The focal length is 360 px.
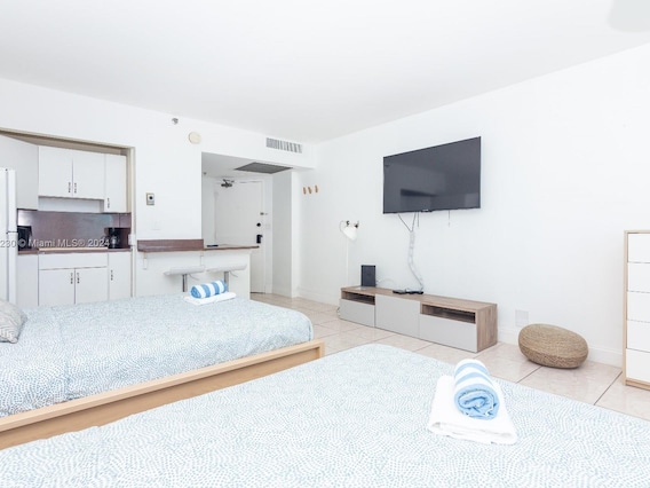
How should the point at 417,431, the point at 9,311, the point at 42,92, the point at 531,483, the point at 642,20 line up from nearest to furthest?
1. the point at 531,483
2. the point at 417,431
3. the point at 9,311
4. the point at 642,20
5. the point at 42,92

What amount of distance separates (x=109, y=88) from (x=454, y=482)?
4.24 meters

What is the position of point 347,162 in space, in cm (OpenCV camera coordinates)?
(32, -117, 517)

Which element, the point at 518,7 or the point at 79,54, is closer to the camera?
the point at 518,7

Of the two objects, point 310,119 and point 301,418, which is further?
point 310,119

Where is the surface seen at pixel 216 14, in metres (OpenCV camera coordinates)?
(-0.70, -1.49, 2.37)

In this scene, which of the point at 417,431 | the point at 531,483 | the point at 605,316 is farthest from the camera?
the point at 605,316

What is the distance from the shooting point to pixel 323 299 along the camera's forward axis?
560 centimetres

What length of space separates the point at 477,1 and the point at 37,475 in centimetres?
289

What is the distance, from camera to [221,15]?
93.7 inches

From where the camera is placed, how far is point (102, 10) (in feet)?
7.68

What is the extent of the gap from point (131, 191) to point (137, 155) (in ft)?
1.39

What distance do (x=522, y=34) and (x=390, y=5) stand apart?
1.04 meters

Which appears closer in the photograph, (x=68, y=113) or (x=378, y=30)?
(x=378, y=30)

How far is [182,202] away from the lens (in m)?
4.51

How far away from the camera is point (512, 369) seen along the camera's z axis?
2.81 m

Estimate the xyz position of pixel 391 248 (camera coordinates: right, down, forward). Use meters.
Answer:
(0.85, 0.05, 4.58)

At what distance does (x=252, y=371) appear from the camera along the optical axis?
2.01 metres

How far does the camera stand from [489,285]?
3.63 meters

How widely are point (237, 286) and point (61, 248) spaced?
6.53 feet

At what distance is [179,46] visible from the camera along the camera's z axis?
9.08 feet

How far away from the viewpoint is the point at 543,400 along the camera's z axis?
1.19 metres

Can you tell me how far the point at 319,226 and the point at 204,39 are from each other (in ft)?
10.9
